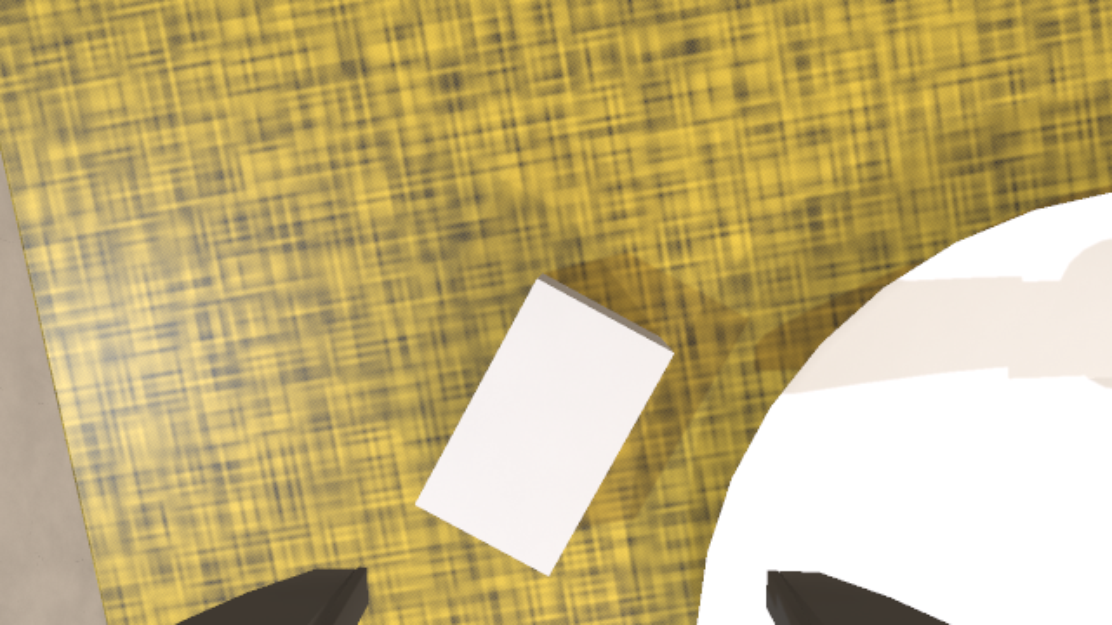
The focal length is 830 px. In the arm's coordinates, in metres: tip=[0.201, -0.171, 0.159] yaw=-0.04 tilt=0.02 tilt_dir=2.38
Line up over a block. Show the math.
Block: pixel (544, 424)
Where the gripper would land: (570, 449)
Error right in the image ≈ -0.006 m
Error up in the image ≈ 0.007 m
Image right, in the arm's axes = (cos(yaw), sin(yaw)) = (cos(-0.04), sin(-0.04)) = (0.999, -0.040)
Image up, in the arm's axes = (-sin(yaw), cos(yaw)) = (0.040, 0.999)
Move = error right × image right + error up × image up = -0.006 × (0.999, -0.040) + 0.007 × (0.040, 0.999) = (-0.006, 0.007) m
New position = tip + move = (0.201, -0.171) + (-0.006, 0.007) = (0.195, -0.164) m
Distance to move = √((-0.006)² + 0.007²) = 0.009 m
Lined up to begin with (within 0.02 m)? 0.009 < 0.02, so yes
